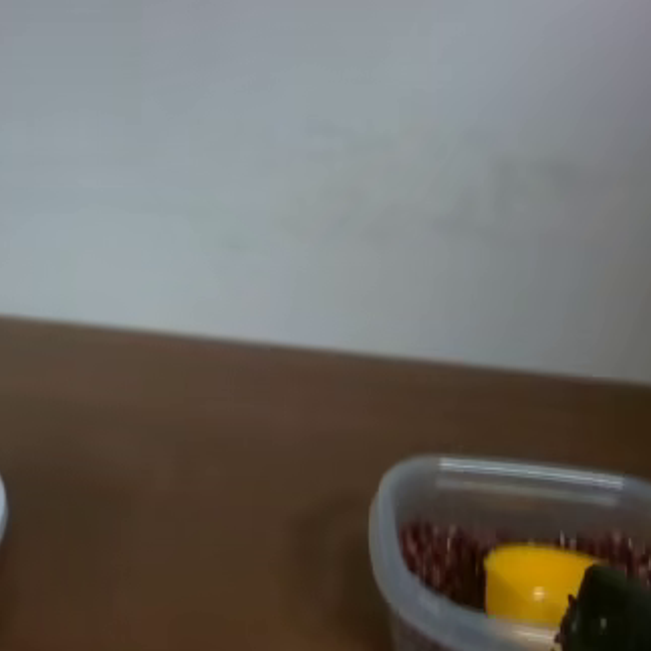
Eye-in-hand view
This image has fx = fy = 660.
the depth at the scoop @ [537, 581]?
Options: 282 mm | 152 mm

282 mm

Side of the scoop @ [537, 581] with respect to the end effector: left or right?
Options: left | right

right

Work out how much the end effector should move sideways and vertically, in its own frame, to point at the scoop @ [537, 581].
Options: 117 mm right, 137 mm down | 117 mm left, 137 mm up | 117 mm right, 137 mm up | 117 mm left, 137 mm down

117 mm right, 137 mm down

